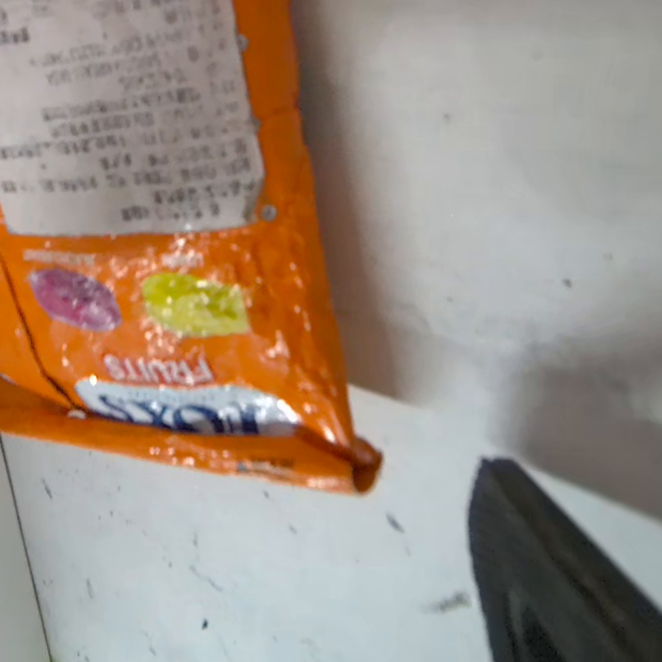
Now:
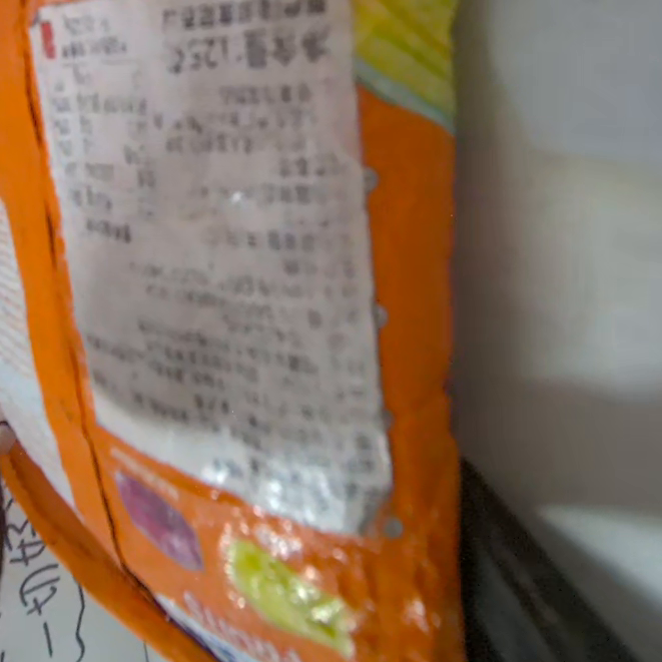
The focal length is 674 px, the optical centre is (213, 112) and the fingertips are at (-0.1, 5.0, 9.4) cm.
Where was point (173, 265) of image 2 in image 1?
[71, 47]
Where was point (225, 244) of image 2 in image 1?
[114, 14]
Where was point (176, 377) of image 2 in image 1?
[83, 149]
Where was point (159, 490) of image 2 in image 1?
[75, 266]
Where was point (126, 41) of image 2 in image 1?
out of view
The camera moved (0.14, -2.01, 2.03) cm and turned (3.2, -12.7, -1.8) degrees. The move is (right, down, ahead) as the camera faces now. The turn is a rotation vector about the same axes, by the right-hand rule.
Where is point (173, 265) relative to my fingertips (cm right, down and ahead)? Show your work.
In image 1: (71, 47)
Lens distortion: small, but non-square pixels can throw off triangulation
Depth by eye: about 8.4 cm
Right of the camera = (x - centre x) * depth / focal length = (173 - 213) * 8.4 / 674 = -0.5 cm
Down from the camera = (y - centre y) * depth / focal length = (265 - 112) * 8.4 / 674 = 1.9 cm
Offset = (right, down, depth) - fingertips = (-0.5, 1.9, 8.4) - (-0.1, 5.0, 9.4) = (-0.4, -3.1, -1.0) cm
Would closing now pinch that exact spot? no
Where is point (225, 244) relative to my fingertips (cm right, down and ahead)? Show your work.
In image 1: (114, 14)
Lens distortion: small, but non-square pixels can throw off triangulation
Depth by eye: about 7.8 cm
Right of the camera = (x - centre x) * depth / focal length = (225 - 213) * 7.8 / 674 = 0.1 cm
Down from the camera = (y - centre y) * depth / focal length = (244 - 112) * 7.8 / 674 = 1.5 cm
Offset = (right, down, depth) - fingertips = (0.1, 1.5, 7.8) - (-0.1, 5.0, 9.4) = (0.2, -3.5, -1.6) cm
Would closing now pinch that exact spot? no
